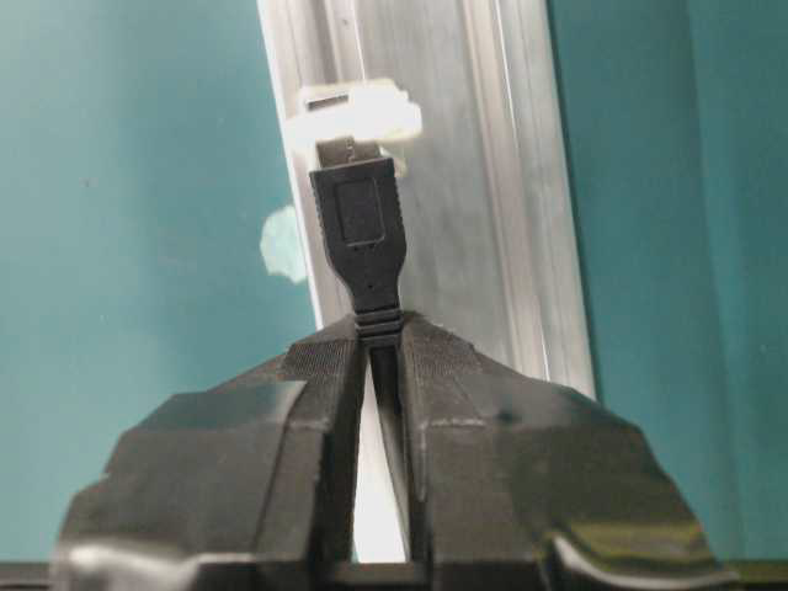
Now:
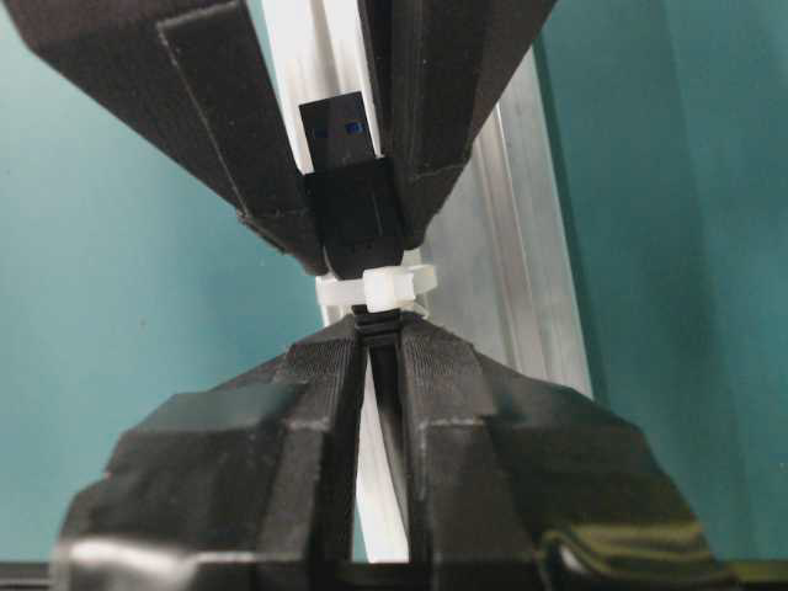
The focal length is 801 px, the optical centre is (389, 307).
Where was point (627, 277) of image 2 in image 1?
[614, 148]
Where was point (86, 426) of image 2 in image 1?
[22, 301]
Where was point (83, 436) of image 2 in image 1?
[19, 312]
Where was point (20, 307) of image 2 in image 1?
out of view
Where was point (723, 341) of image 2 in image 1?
[710, 220]
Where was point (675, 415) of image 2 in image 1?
[657, 297]
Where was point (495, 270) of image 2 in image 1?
[474, 134]
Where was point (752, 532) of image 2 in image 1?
[728, 419]
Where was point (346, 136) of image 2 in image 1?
moved
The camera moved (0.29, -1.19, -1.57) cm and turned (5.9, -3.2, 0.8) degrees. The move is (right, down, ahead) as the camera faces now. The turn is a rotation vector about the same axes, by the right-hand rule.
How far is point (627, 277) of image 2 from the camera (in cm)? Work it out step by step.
In image 1: (614, 148)
Lens distortion: small
Without the rotation = (614, 148) rotated by (-5.9, 3.2, -0.8) degrees = (658, 227)
Shift in y = 227 - 277 = -50 px
Pixels from centre = 227 - 307 = -80 px
Depth = (focal length * move down - pixels from centre * move ahead) / shift = (801 * (-1.19) - (-80) * (-1.57)) / (-50) = (-953.19 - 125.6) / (-50) = -1078.79 / (-50) = 21.6 cm
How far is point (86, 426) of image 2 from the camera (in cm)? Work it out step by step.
In image 1: (22, 301)
Lens distortion: small
Without the rotation = (22, 301) rotated by (-5.9, 3.2, -0.8) degrees = (74, 388)
Shift in y = 388 - 426 = -38 px
Pixels from centre = 388 - 307 = 81 px
Depth = (focal length * move down - pixels from centre * move ahead) / shift = (801 * (-1.19) - 81 * (-1.57)) / (-38) = (-953.19 - (-127.17)) / (-38) = -826.02 / (-38) = 21.7 cm
